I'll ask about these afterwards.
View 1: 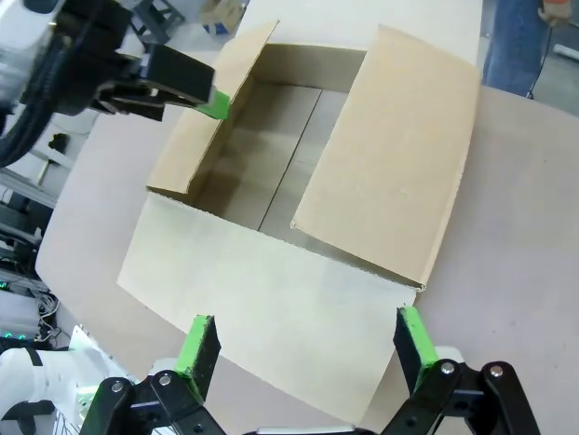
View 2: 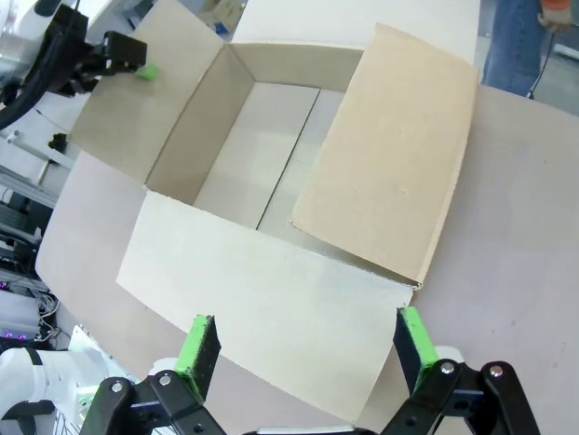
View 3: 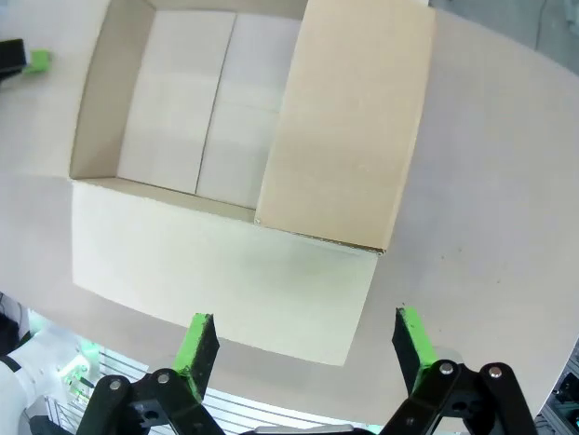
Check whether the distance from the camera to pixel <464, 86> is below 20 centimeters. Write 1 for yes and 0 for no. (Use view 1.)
0
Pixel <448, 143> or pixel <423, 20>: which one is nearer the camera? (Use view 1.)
Pixel <448, 143>
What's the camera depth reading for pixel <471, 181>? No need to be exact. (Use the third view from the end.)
~36 centimeters
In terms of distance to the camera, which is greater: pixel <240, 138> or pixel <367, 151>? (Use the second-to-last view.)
Pixel <240, 138>
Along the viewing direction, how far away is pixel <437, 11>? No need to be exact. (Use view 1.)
~32 centimeters
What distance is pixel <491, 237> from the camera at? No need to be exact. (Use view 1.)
~33 centimeters
